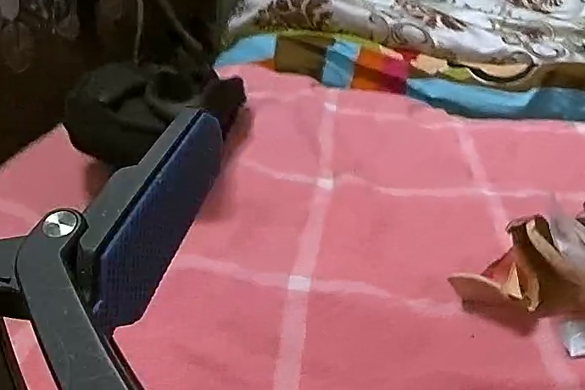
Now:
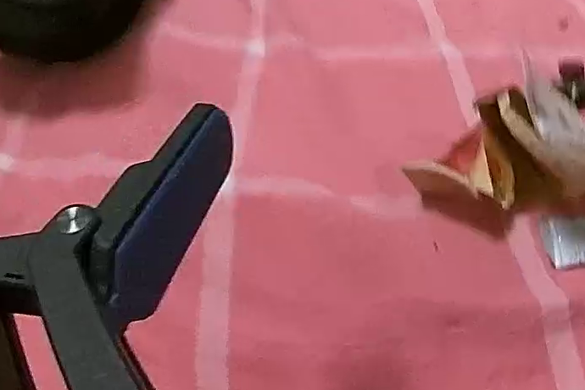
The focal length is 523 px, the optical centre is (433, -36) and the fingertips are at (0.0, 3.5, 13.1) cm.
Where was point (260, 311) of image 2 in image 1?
[321, 378]
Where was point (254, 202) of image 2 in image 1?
[323, 298]
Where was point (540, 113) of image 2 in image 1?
[561, 236]
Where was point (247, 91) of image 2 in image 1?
[317, 216]
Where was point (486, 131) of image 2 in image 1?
[516, 251]
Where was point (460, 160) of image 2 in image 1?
[495, 274]
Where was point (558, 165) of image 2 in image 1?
[573, 274]
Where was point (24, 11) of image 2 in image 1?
[122, 130]
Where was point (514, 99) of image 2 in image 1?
[538, 224]
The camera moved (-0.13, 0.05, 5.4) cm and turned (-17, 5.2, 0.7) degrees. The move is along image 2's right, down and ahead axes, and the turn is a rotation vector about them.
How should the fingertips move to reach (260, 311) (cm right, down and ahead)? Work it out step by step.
In image 1: (321, 378)
Lens distortion: too large to triangulate
Depth: about 12.6 cm
Right of the camera: about -5.2 cm
Down from the camera: about 10.5 cm
Offset = (right, down, depth) - fingertips = (-5.2, 10.5, 12.6) - (0.0, 3.5, 13.1) = (-5.2, 7.0, -0.5) cm
If I closed now, would that point be between the fingertips? no
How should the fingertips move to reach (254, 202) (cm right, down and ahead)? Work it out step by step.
In image 1: (323, 298)
Lens distortion: too large to triangulate
Depth: about 16.0 cm
Right of the camera: about -6.2 cm
Down from the camera: about 8.3 cm
Offset = (right, down, depth) - fingertips = (-6.2, 8.3, 16.0) - (0.0, 3.5, 13.1) = (-6.2, 4.8, 2.9) cm
If I closed now, would that point be between the fingertips? no
